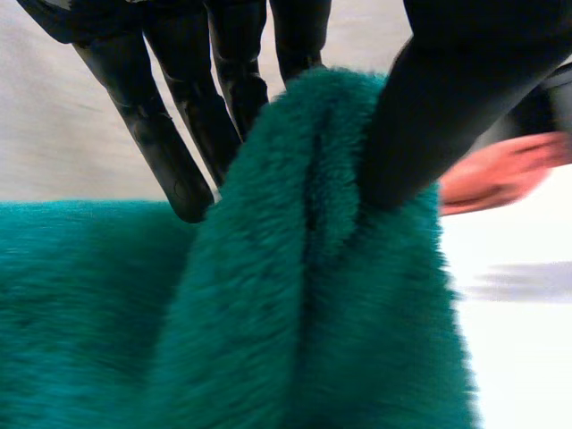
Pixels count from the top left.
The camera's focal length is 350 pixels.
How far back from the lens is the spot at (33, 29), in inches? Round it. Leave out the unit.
22
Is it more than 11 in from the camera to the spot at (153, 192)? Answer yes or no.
yes
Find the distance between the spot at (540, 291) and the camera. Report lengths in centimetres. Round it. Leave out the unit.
33
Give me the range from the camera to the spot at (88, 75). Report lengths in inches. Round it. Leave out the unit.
24
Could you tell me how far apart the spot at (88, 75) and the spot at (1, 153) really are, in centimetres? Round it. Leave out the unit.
19
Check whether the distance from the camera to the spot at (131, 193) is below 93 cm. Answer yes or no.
yes
